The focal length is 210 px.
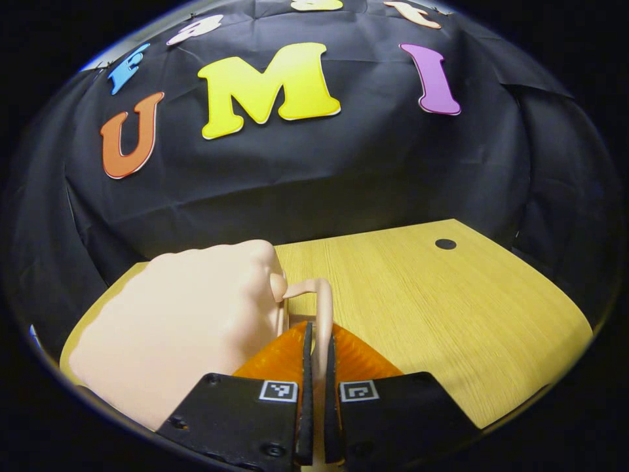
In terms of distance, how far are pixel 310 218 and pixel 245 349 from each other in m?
0.406

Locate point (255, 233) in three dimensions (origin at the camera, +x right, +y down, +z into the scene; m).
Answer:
(-0.149, -0.009, 0.507)

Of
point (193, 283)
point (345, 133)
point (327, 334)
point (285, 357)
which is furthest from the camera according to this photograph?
point (345, 133)

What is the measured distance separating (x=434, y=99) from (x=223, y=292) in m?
0.611

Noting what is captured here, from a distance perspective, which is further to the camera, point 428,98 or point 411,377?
point 428,98

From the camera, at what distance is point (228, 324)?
120 millimetres

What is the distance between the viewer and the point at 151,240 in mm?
502

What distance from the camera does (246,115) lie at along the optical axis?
1.232 feet

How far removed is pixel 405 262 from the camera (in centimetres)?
38.0

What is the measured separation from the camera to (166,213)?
466 millimetres

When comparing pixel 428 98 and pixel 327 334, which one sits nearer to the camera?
pixel 327 334

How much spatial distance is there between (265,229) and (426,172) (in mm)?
436

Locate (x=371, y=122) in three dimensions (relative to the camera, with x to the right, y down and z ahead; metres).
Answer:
(0.126, -0.291, 0.390)

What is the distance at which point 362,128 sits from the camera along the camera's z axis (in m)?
0.396

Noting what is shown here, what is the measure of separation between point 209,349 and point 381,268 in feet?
1.110

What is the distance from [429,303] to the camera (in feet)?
0.881

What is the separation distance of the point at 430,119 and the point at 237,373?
59.6 cm

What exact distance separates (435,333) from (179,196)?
24.36 inches

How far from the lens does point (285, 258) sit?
0.465 m

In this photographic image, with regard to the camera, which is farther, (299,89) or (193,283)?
(299,89)

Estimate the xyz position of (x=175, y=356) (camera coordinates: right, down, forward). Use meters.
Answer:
(-0.095, 0.091, 0.093)

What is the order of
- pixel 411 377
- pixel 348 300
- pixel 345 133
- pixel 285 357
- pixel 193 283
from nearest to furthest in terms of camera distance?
1. pixel 411 377
2. pixel 285 357
3. pixel 193 283
4. pixel 348 300
5. pixel 345 133

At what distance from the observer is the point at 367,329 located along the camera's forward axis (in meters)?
0.244
